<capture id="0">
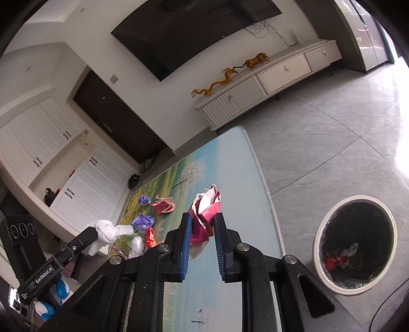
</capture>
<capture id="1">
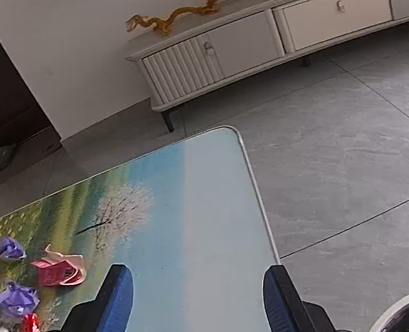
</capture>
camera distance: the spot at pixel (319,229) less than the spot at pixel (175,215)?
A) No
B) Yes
A) No
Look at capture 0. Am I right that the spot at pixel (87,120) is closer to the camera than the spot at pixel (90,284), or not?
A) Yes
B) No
B) No
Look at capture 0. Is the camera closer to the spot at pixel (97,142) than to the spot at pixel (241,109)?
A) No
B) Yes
A) No
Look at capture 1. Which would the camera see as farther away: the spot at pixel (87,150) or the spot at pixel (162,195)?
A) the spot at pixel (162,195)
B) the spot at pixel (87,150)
B) the spot at pixel (87,150)
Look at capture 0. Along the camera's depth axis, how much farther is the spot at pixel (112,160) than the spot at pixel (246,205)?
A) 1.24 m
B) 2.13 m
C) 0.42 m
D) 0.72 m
B) 2.13 m
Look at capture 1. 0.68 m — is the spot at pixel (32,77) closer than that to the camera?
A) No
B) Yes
A) No
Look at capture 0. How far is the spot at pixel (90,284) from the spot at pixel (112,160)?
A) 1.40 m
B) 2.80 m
B) 2.80 m
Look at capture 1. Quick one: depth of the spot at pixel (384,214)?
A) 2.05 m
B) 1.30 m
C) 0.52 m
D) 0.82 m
D) 0.82 m
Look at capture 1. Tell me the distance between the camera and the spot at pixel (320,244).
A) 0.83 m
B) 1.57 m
A) 0.83 m
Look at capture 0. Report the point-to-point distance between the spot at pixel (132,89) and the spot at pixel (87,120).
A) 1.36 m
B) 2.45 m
A) 1.36 m
